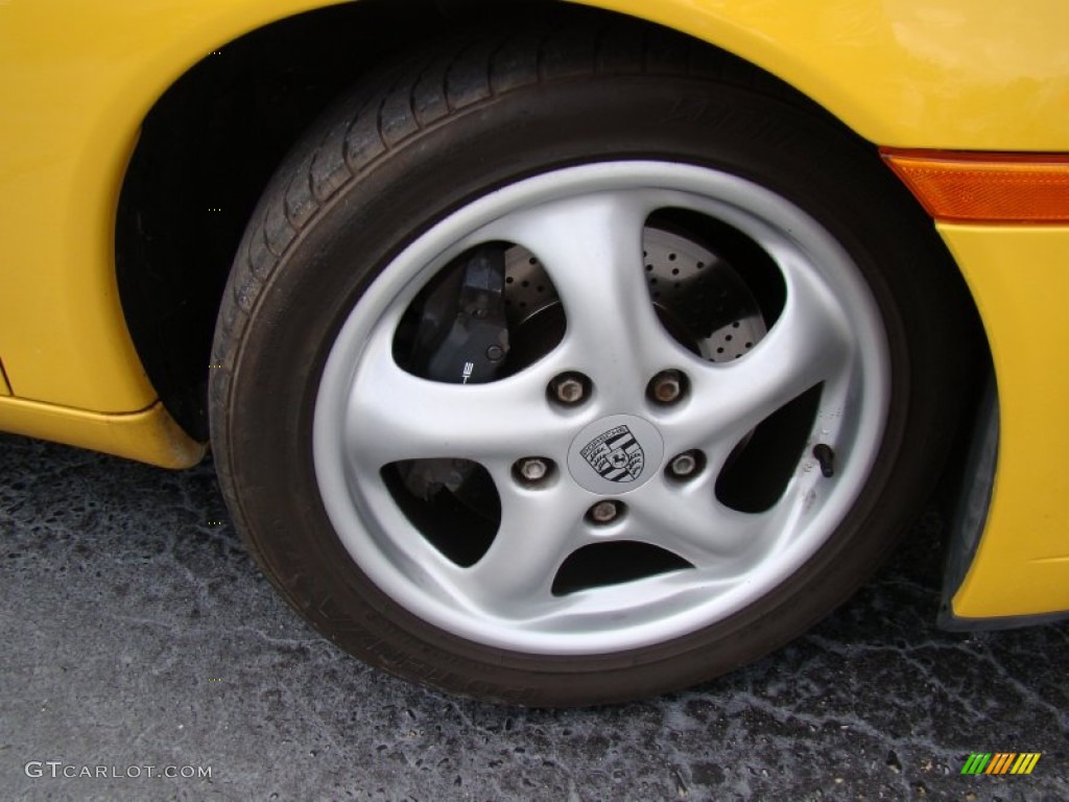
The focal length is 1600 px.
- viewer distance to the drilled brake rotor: 1.33 m.
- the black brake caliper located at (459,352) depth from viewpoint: 1.30 m.
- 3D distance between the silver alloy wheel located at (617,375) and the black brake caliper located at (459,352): 0.14 m.
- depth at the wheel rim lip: 1.18 m.
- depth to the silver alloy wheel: 1.24 m.
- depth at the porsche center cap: 1.28 m.
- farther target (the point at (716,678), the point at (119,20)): The point at (716,678).
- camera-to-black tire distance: 1.15 m.
